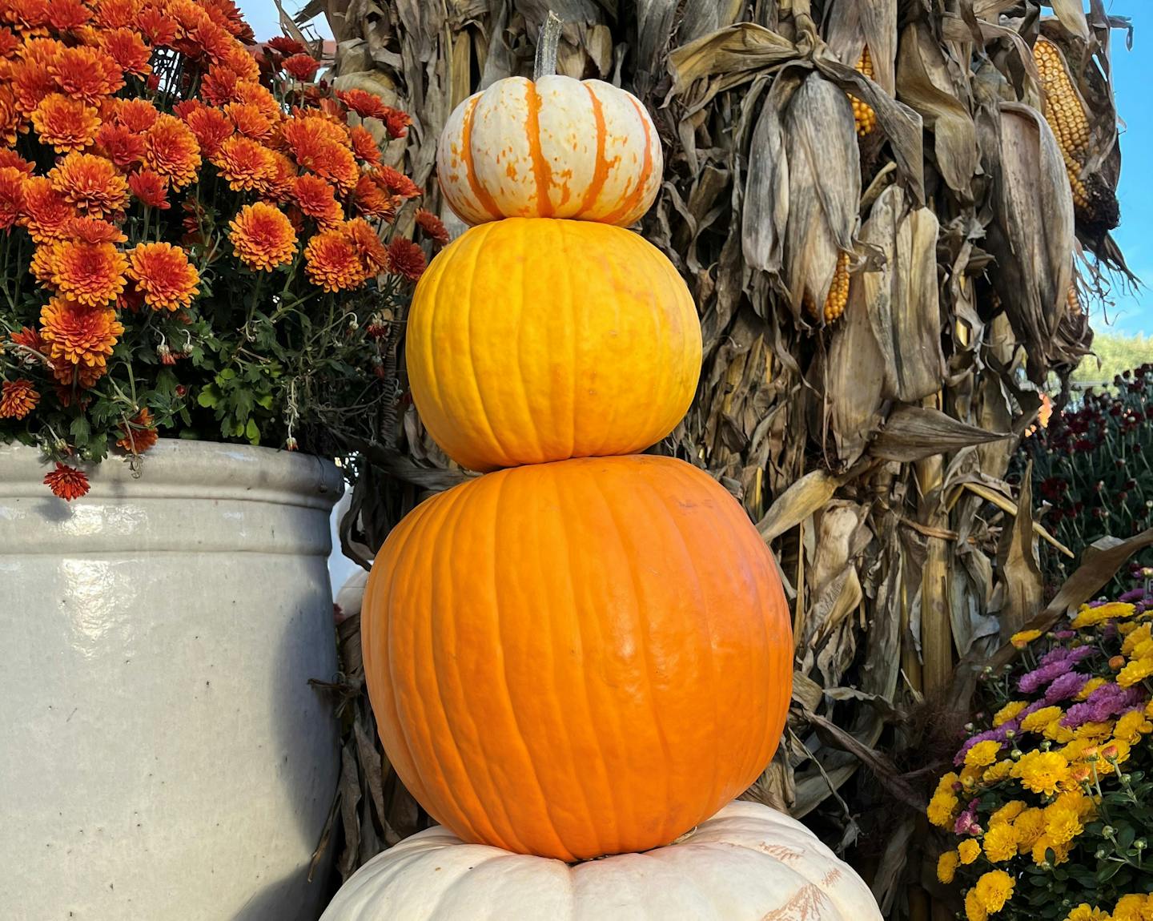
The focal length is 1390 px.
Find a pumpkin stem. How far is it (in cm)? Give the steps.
Location: (548, 46)
Edges: (539, 78), (553, 13)
Size in the image = sqrt((553 - 539)^2 + (78 - 13)^2) = 66 px
Actual size ≈ 4.9 cm
Distance from the camera = focal length * actual size / size in the image = 1390 * 4.9 / 66 = 103.2 cm
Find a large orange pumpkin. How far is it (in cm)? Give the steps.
Location: (579, 656)
Edges: (368, 680), (786, 629)
Size in the image = sqrt((786 - 368)^2 + (680 - 629)^2) = 421 px
Actual size ≈ 26.7 cm
Distance from the camera = focal length * actual size / size in the image = 1390 * 26.7 / 421 = 88.2 cm
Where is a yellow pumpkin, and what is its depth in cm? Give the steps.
Location: (552, 343)
Edges: (406, 354), (699, 333)
Size in the image = sqrt((699 - 406)^2 + (354 - 333)^2) = 294 px
Actual size ≈ 19.3 cm
Distance from the camera = focal length * actual size / size in the image = 1390 * 19.3 / 294 = 91.2 cm
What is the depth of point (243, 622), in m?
1.03
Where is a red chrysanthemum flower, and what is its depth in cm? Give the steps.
Location: (81, 270)
Edges: (33, 259), (123, 280)
Size in the image = sqrt((123 - 33)^2 + (280 - 259)^2) = 92 px
Actual size ≈ 6.1 cm
Distance from the camera = focal length * actual size / size in the image = 1390 * 6.1 / 92 = 92.2 cm
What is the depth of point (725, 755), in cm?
89.5
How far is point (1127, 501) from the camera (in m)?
1.47
